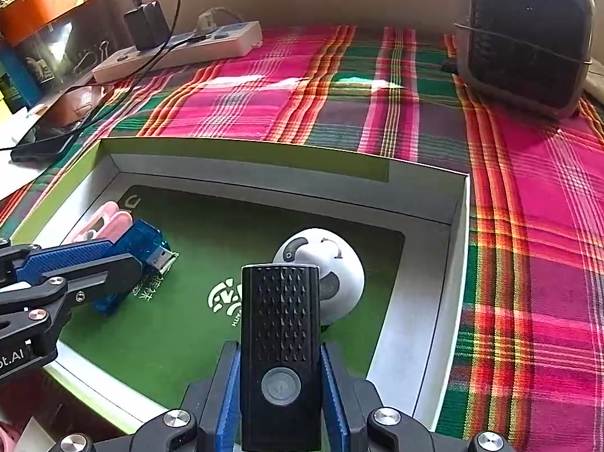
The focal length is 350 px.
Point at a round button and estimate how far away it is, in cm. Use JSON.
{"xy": [281, 387], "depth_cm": 10.9}
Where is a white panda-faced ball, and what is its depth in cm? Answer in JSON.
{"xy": [334, 277], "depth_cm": 13.2}
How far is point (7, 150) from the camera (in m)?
0.281
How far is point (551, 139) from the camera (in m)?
0.194
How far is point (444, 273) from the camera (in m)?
0.146
